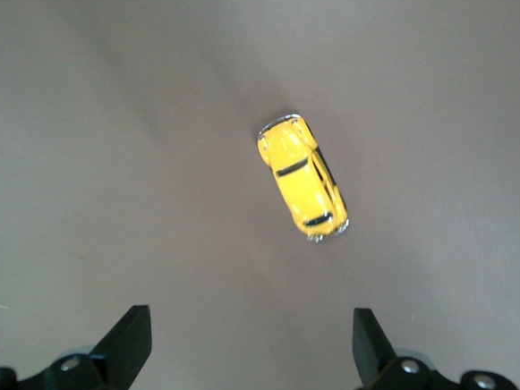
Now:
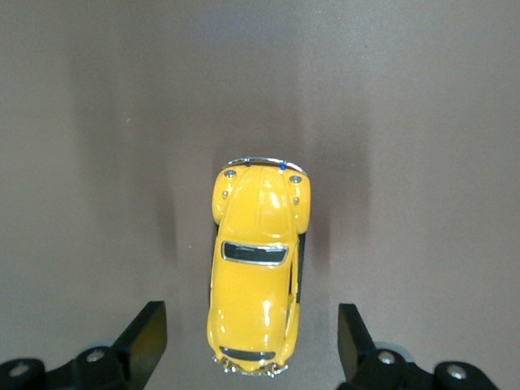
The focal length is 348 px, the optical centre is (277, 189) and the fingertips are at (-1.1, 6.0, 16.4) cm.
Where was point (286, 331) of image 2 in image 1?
[333, 199]
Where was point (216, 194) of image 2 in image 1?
[261, 152]
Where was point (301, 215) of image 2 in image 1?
[307, 137]
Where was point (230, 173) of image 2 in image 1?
[262, 137]
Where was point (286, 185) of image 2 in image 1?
[291, 127]
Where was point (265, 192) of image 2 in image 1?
[283, 137]
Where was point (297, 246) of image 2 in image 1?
[314, 154]
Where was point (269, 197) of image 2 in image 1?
[286, 138]
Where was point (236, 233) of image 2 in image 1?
[279, 163]
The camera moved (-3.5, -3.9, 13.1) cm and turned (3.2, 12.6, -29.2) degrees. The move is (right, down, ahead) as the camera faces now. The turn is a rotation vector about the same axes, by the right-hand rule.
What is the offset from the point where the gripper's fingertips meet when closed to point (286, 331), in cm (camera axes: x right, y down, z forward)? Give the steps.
Match in image 1: (333, 199)
Lens distortion: small
Corrected for the turn = (333, 199) rotated by (-3.2, -12.6, 29.2) degrees = (242, 224)
Parallax in y = 224 - 331 = -107 px
Pixels from centre = 224 - 189 = 35 px
Depth = (focal length × move down - pixels from centre × move ahead) / parallax = (348 × (-3.9) - 35 × 13.1) / (-107) = (-1357.2 - 458.5) / (-107) = -1815.7 / (-107) = 17.0 cm
Right of the camera = (x - centre x) × depth / focal length = (286 - 277) × 17.0 / 348 = 0.4 cm
Down from the camera = (y - centre y) × depth / focal length = (331 - 189) × 17.0 / 348 = 6.9 cm
Offset = (right, down, depth) - fingertips = (0.4, 6.9, 17.0) - (-1.1, 6.0, 16.4) = (1.5, 0.9, 0.6) cm
Between the fingers? maybe
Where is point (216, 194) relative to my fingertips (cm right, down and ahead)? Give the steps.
Match in image 1: (261, 152)
Lens distortion: small
Corrected for the turn = (261, 152) rotated by (-3.2, -12.6, 29.2) degrees = (202, 147)
Parallax in y = 147 - 194 = -47 px
Pixels from centre = 147 - 189 = -42 px
Depth = (focal length × move down - pixels from centre × move ahead) / parallax = (348 × (-3.9) - (-42) × 13.1) / (-47) = (-1357.2 - (-550.2)) / (-47) = -807 / (-47) = 17.2 cm
Right of the camera = (x - centre x) × depth / focal length = (216 - 277) × 17.2 / 348 = -3.0 cm
Down from the camera = (y - centre y) × depth / focal length = (194 - 189) × 17.2 / 348 = 0.2 cm
Offset = (right, down, depth) - fingertips = (-3.0, 0.2, 17.2) - (-1.1, 6.0, 16.4) = (-1.9, -5.8, 0.8) cm
Between the fingers? no
